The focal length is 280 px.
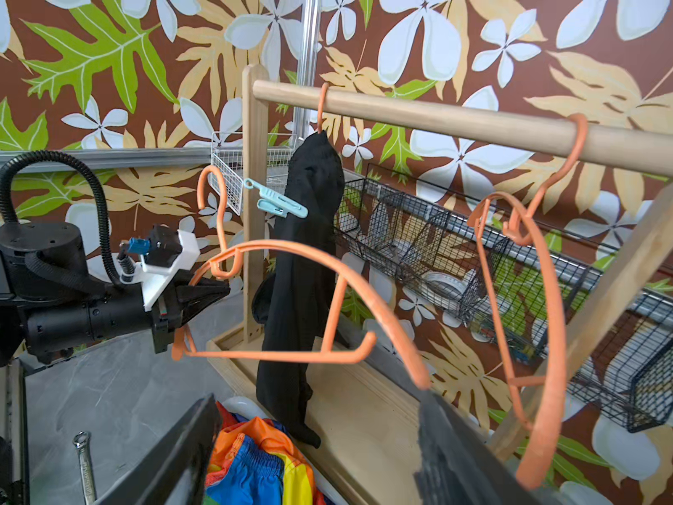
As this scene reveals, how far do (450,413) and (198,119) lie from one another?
73.0 centimetres

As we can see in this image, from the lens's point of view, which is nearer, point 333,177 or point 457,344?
point 333,177

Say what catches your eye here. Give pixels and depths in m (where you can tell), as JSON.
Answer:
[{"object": "orange hanger", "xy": [237, 354]}, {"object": "teal clothespin", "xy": [279, 205], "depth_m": 0.317}]

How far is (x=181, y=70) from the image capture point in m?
0.57

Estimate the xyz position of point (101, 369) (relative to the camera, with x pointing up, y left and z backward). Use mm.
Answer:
(-241, 521, -580)

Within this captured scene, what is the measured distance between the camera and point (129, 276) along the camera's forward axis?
0.28m

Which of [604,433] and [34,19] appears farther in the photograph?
[604,433]

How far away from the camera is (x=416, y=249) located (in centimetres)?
68.4

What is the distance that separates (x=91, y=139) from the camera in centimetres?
50.1

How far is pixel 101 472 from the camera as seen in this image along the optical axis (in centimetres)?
43.7

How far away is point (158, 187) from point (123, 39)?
0.866ft

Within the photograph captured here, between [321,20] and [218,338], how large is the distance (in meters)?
0.79

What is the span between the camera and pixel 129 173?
57.1 cm

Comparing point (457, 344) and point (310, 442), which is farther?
point (457, 344)

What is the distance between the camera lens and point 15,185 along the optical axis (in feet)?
1.47

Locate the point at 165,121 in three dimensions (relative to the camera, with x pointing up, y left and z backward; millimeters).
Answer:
(265, 372, -581)

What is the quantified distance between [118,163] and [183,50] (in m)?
0.25

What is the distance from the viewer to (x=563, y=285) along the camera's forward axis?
0.49m
